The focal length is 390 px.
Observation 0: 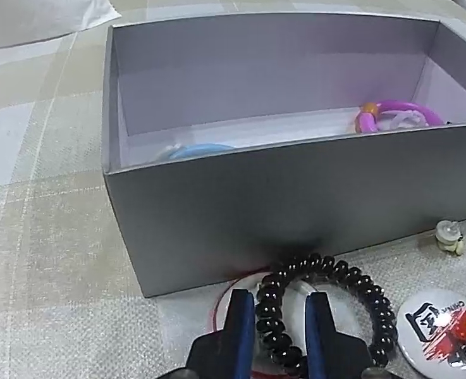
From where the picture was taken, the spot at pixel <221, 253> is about 13.0 centimeters away.
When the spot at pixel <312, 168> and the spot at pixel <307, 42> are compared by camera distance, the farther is the spot at pixel <307, 42>.
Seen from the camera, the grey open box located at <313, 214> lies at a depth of 12.9 centimeters.
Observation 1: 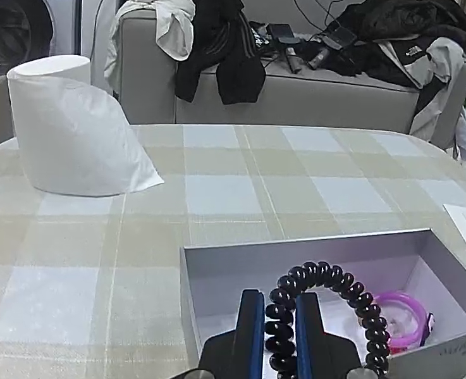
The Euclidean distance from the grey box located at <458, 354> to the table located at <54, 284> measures 28.0 centimeters.
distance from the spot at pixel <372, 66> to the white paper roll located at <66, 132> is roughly 131.8 centimeters
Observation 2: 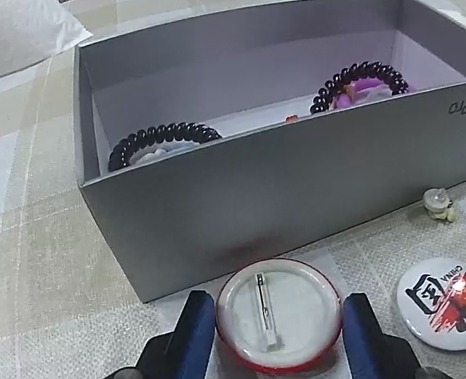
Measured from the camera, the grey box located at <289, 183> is 12.4 centimeters away.
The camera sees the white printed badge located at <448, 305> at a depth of 12.1 centimeters.
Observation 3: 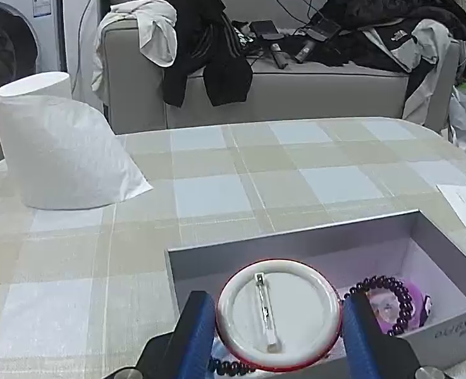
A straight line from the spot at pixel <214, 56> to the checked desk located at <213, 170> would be 91.3 centimeters long.
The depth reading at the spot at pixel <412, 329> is 22.1 centimeters.
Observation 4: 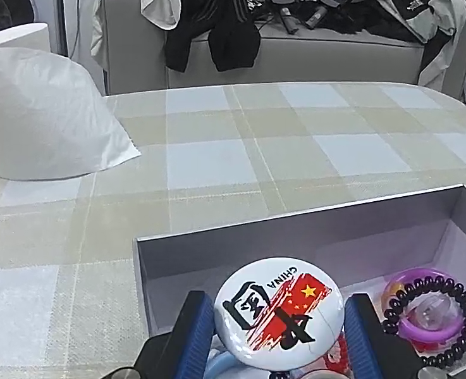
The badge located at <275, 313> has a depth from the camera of 11.8 centimeters.
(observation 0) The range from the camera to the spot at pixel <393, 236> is 15.6 centimeters.
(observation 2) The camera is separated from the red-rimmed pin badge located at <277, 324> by 12.5 centimeters.
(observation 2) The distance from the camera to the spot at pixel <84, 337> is 13.2 centimeters.
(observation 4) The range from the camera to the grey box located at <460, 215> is 19.8 centimeters.
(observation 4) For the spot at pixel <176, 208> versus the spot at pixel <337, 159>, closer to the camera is the spot at pixel <176, 208>.
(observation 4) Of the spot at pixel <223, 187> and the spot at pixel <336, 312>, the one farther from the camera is the spot at pixel <223, 187>.
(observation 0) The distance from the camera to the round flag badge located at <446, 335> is 12.0 centimeters.
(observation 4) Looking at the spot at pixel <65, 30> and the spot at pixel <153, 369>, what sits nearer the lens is the spot at pixel <153, 369>.
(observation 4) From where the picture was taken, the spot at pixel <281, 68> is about 115.2 centimeters away.
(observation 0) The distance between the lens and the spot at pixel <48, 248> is 15.2 centimeters.
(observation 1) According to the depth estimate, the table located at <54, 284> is 26.8 centimeters from the camera.
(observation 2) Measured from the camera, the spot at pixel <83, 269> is 15.4 centimeters away.
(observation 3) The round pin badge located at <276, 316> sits 12.3 centimeters from the camera.
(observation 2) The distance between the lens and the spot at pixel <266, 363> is 11.5 centimeters.
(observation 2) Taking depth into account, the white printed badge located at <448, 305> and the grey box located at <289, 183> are 7.4 centimeters apart.
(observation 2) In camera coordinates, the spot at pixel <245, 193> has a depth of 12.0 centimeters.
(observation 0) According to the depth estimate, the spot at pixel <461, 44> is 17.7 centimeters from the camera.
